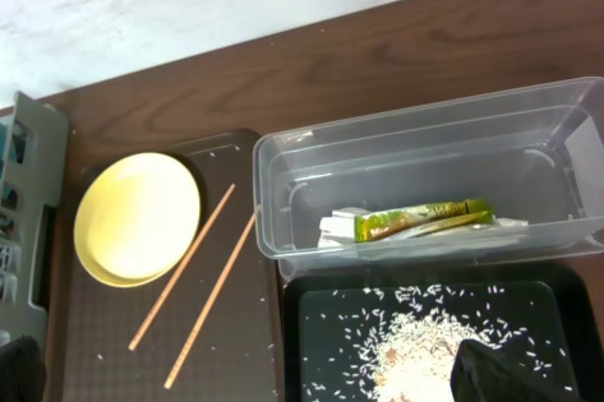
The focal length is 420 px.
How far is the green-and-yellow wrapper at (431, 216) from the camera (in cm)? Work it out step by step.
Real size ≈ 13.2 cm
Opposite edges: (355, 229), (491, 207)
Apparent size = √((491 − 355)² + (229 − 207)²) = 138 px
Distance = focal length × real size / apparent size = 420 × 13.2 / 138 = 40.2 cm
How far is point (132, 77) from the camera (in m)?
0.660
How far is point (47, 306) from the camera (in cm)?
56.0
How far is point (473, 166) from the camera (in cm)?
44.3
